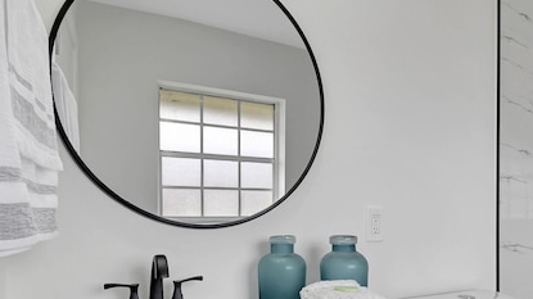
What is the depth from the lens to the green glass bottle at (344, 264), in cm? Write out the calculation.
Edge pixels: (344, 234), (344, 280)
Physical size across the view ~ 13.5 cm
Size in the image = 280 - 234 = 46 px
Focal length ~ 410 px
Depth = focal length * physical size / size in the image = 410 * 13.5 / 46 = 120.3 cm
